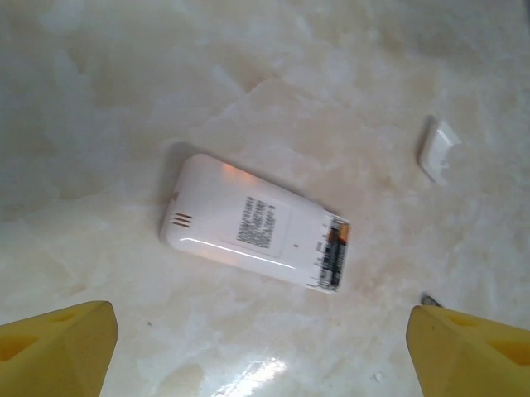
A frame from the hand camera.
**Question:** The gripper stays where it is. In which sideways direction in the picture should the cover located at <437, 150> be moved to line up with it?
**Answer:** left

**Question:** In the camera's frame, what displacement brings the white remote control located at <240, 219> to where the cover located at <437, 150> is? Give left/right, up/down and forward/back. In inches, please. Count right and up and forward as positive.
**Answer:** 7.3, 2.3, 5.3

